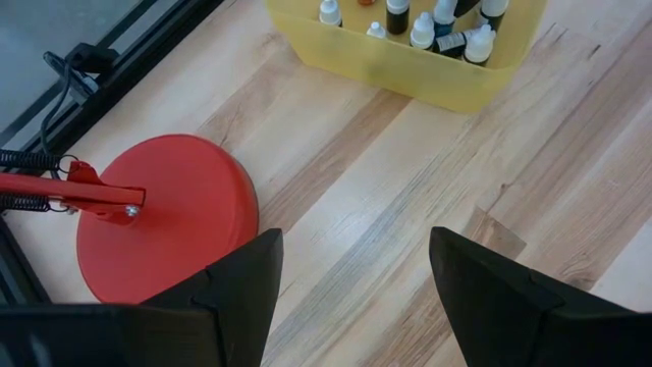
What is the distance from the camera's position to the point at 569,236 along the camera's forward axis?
21.9 cm

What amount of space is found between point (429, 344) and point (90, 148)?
344mm

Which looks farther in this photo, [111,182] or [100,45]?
[100,45]

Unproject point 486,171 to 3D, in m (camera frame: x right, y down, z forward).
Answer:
(0.116, -0.011, 0.242)

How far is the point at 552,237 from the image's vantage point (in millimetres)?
221

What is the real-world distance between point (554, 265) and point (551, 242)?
15 mm

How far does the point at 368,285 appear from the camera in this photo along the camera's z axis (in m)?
0.234

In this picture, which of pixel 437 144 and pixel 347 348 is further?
pixel 437 144

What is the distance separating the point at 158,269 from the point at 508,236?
24.8 centimetres

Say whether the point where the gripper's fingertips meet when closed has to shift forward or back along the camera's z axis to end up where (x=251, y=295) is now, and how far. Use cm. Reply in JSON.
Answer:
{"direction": "back", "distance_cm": 3.4}

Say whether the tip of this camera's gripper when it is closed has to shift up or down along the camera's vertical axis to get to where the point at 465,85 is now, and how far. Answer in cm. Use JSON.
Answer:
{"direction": "up", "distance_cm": 8.7}

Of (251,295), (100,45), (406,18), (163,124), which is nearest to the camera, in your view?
(251,295)

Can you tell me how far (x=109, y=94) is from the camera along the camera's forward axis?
319mm

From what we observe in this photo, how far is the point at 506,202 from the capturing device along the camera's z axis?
0.233m

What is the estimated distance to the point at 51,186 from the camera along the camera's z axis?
0.186 m

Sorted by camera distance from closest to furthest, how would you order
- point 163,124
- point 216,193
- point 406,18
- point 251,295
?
point 251,295 < point 216,193 < point 406,18 < point 163,124

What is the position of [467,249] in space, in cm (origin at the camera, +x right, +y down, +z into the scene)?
(3.6, 1.6, 8.6)

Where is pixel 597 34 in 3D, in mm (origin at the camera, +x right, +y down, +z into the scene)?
(212, -120, 257)

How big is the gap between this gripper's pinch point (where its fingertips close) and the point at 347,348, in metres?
0.147

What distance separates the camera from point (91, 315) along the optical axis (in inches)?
1.37

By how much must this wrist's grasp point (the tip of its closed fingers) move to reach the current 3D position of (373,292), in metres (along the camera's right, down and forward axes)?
(0.022, 0.055, 0.122)

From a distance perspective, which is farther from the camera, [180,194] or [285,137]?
[285,137]

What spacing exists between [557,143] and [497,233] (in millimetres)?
82

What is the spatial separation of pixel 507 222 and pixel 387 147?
10.2 cm

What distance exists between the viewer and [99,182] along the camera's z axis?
0.672ft

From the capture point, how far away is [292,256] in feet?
0.821

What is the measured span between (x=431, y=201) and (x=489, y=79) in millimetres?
90
